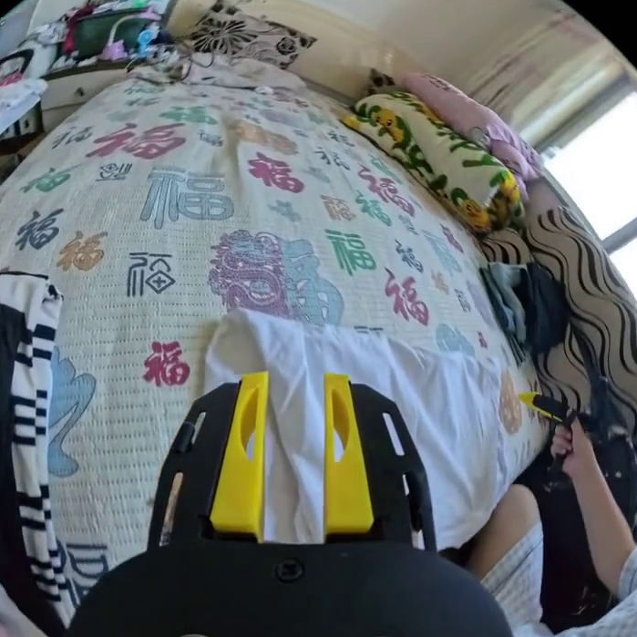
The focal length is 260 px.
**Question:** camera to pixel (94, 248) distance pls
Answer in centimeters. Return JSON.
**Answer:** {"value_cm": 26.2}

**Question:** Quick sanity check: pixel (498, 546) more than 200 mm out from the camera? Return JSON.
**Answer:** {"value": true}

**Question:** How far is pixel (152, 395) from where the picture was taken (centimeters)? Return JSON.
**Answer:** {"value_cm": 22.1}

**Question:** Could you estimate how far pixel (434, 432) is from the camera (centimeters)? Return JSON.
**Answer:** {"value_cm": 38.1}

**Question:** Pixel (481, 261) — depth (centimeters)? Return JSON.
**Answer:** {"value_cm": 107.8}

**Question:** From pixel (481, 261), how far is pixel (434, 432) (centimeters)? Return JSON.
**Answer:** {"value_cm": 101.5}

